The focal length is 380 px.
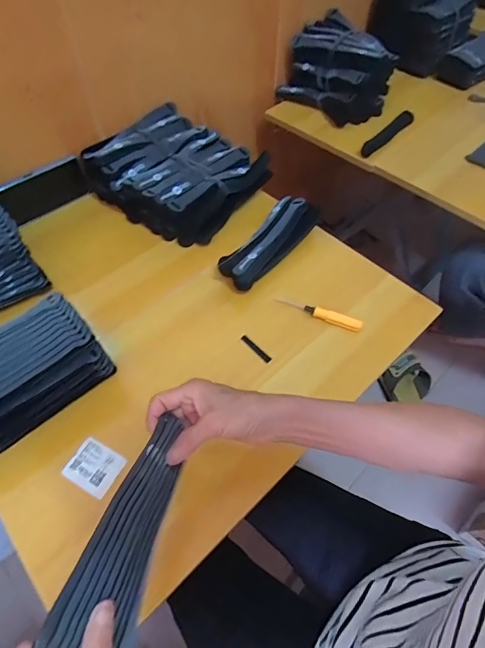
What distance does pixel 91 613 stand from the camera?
253 mm

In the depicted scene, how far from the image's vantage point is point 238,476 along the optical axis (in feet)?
1.69

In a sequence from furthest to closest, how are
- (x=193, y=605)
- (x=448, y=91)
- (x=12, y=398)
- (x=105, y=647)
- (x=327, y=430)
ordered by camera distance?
(x=448, y=91) > (x=193, y=605) > (x=12, y=398) > (x=327, y=430) > (x=105, y=647)

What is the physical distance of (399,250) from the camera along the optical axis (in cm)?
127.8

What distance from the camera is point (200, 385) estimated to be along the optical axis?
37.1cm

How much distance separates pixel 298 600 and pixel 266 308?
40.1 centimetres

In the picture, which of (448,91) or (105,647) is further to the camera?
(448,91)

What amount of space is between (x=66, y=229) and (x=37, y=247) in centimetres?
5.5

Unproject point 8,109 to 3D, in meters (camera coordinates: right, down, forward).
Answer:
(-0.380, -0.348, 0.622)

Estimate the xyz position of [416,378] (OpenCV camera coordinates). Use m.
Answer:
(0.459, 0.142, 1.008)

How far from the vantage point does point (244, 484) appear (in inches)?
20.16

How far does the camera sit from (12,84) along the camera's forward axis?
0.59m

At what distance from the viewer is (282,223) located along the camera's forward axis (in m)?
0.62

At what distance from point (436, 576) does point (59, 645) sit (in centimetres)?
33.7

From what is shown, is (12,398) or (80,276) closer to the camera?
(12,398)

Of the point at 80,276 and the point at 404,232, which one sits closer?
the point at 80,276

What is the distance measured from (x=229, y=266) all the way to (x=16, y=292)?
11.99 inches

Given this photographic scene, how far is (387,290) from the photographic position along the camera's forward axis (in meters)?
0.59

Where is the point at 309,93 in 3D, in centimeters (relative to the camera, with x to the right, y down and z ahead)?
(14.9, -51.2, 85.0)

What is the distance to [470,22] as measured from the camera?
3.356ft

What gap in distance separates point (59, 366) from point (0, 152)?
1.592ft

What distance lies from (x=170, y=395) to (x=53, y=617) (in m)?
0.18

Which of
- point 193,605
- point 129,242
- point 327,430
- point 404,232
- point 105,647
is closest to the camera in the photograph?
point 105,647
